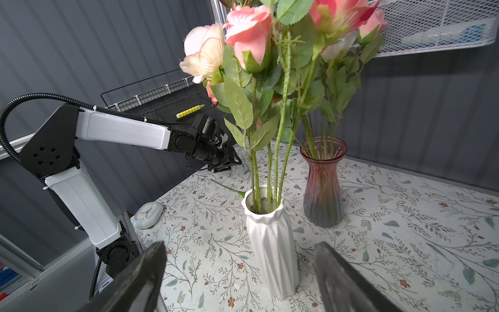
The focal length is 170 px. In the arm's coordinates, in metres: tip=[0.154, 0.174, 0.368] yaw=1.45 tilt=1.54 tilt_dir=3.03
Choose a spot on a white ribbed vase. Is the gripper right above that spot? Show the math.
White ribbed vase: pixel (273, 242)
Spot straight below the gripper: below the image
Error right in the image ≈ 0.015 m
Error up in the image ≈ 0.123 m
Image right, in the arm's axes = (cos(yaw), sin(yaw)) = (cos(1.45), sin(1.45)) = (0.121, 0.993)
Image up, in the arm's axes = (-sin(yaw), cos(yaw)) = (-0.993, 0.121)
Move = error right × image right + error up × image up = 0.015 × (0.121, 0.993) + 0.123 × (-0.993, 0.121) = (-0.120, 0.030) m
Goal = tip + move = (0.154, 0.174) + (-0.120, 0.030) = (0.034, 0.204) m
Length of the move = √((-0.120)² + 0.030²) = 0.124 m
Lined up (within 0.02 m)? 0.124 ≥ 0.02, so no
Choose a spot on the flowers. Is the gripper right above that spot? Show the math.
Flowers: pixel (248, 32)
Spot straight below the gripper: below the image
Error right in the image ≈ 0.034 m
Error up in the image ≈ 0.144 m
Image right, in the arm's axes = (cos(yaw), sin(yaw)) = (cos(1.45), sin(1.45)) = (0.121, 0.993)
Image up, in the arm's axes = (-sin(yaw), cos(yaw)) = (-0.993, 0.121)
Move = error right × image right + error up × image up = 0.034 × (0.121, 0.993) + 0.144 × (-0.993, 0.121) = (-0.139, 0.051) m
Goal = tip + move = (0.154, 0.174) + (-0.139, 0.051) = (0.015, 0.225) m
Length of the move = √((-0.139)² + 0.051²) = 0.148 m
Lined up (within 0.02 m)? 0.148 ≥ 0.02, so no
